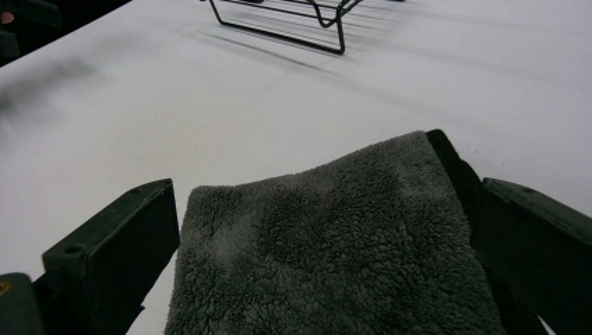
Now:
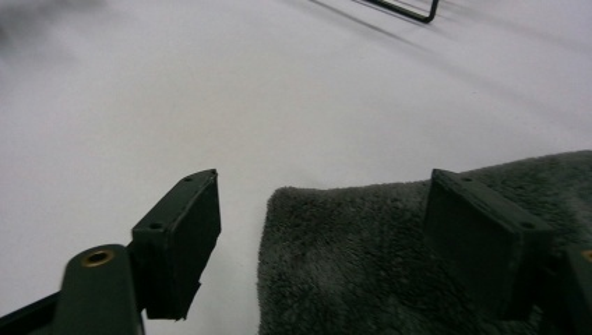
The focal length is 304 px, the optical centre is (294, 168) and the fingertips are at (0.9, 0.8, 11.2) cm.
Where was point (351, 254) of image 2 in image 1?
[242, 229]
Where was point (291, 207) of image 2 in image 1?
[202, 199]
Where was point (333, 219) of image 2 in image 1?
[235, 206]
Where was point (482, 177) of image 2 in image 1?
[343, 160]
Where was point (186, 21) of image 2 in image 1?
[155, 76]
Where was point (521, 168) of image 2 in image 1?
[368, 149]
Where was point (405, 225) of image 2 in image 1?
[283, 202]
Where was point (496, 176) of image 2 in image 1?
[352, 158]
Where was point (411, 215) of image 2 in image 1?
[288, 195]
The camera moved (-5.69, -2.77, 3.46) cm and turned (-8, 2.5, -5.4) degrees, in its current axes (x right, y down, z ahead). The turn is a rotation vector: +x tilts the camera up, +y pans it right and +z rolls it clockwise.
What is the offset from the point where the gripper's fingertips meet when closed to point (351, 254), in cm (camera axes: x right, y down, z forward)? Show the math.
Same point in image 1: (242, 229)
Lens distortion: small
With the camera's turn undone = (242, 229) rotated by (8, -2.5, 5.4) degrees = (226, 180)
Disparity in x = 226 − 351 = -125 px
Pixels from centre = 226 − 294 = -68 px
Depth = (focal length × move right − pixels from centre × move ahead) ÷ disparity = (304 × (-5.69) − (-68) × 3.46) ÷ (-125) = (-1729.76 − (-235.28)) ÷ (-125) = -1494.48 ÷ (-125) = 12.0 cm
Right of the camera = (x − centre x) × depth ÷ focal length = (351 − 294) × 12.0 ÷ 304 = 2.2 cm
Down from the camera = (y − centre y) × depth ÷ focal length = (254 − 168) × 12.0 ÷ 304 = 3.4 cm
From the fingertips = (right, down, depth) − fingertips = (2.2, 3.4, 12.0) − (0.9, 0.8, 11.2) = (1.3, 2.6, 0.8) cm
Between the fingers? no
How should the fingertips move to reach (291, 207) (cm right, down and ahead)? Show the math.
Same point in image 1: (202, 199)
Lens distortion: small
With the camera's turn undone = (202, 199) rotated by (8, -2.5, 5.4) degrees = (187, 147)
Disparity in x = 187 − 291 = -104 px
Pixels from centre = 187 − 294 = -107 px
Depth = (focal length × move right − pixels from centre × move ahead) ÷ disparity = (304 × (-5.69) − (-107) × 3.46) ÷ (-104) = (-1729.76 − (-370.22)) ÷ (-104) = -1359.54 ÷ (-104) = 13.1 cm
Right of the camera = (x − centre x) × depth ÷ focal length = (291 − 294) × 13.1 ÷ 304 = -0.1 cm
Down from the camera = (y − centre y) × depth ÷ focal length = (207 − 168) × 13.1 ÷ 304 = 1.7 cm
From the fingertips = (right, down, depth) − fingertips = (-0.1, 1.7, 13.1) − (0.9, 0.8, 11.2) = (-1.0, 0.9, 1.9) cm
Between the fingers? no
